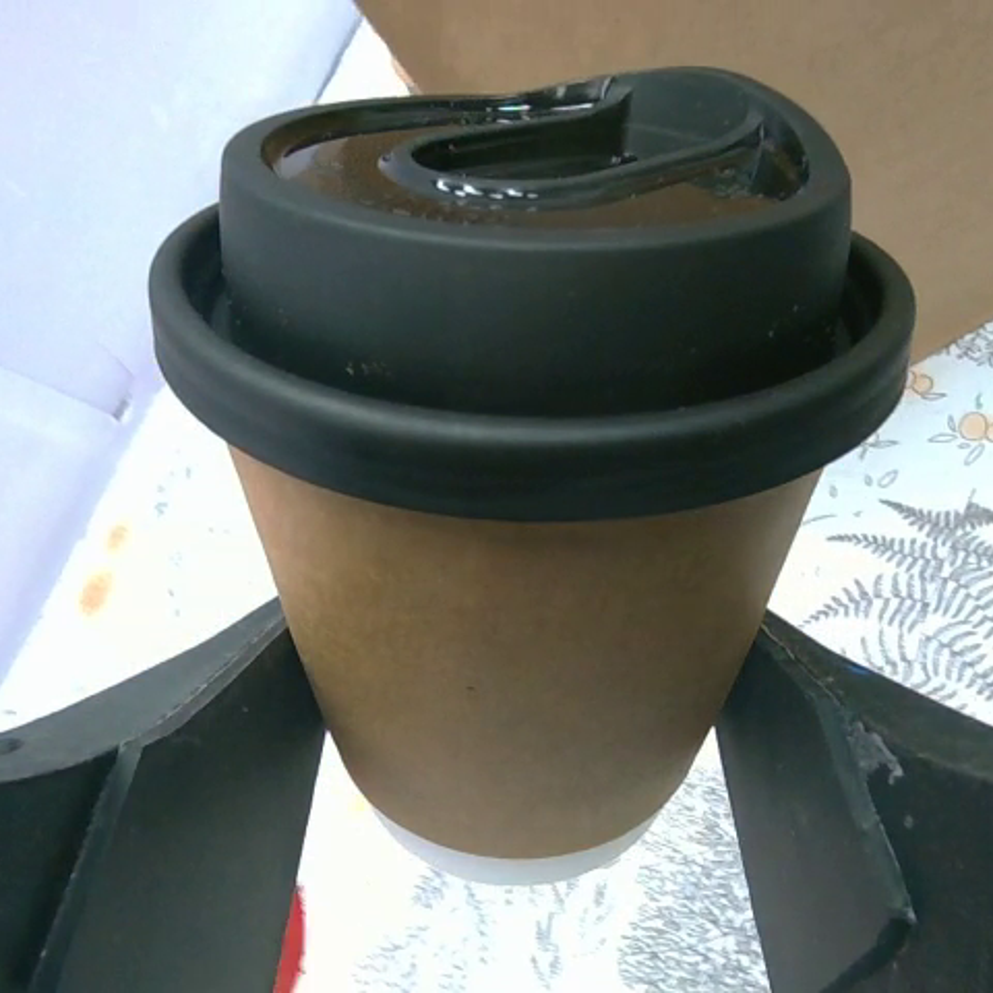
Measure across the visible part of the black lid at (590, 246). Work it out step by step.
True size: about 6.3 cm
Opposite edges: (230, 286), (849, 219)
Size in the image = sqrt((849 - 230)^2 + (286 - 219)^2) = 623 px
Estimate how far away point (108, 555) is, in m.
0.57
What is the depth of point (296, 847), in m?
0.12
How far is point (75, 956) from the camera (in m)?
0.07
